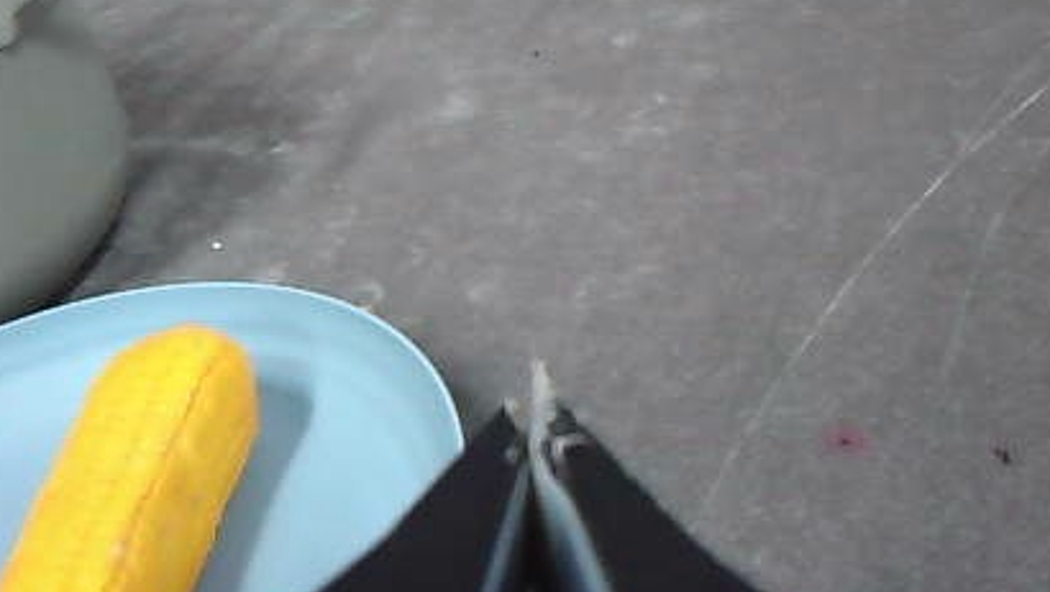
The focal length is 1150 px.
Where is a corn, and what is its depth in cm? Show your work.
Pixel: (119, 531)
Endpoints: (49, 473), (212, 541)
Apparent size = √((212 − 49)² + (541 − 473)²) = 177 px
Actual size ≈ 4.1 cm
Distance = focal length × actual size / apparent size = 1150 × 4.1 / 177 = 26.6 cm
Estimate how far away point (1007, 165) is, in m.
0.383
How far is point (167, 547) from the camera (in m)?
0.260
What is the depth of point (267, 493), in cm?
30.3
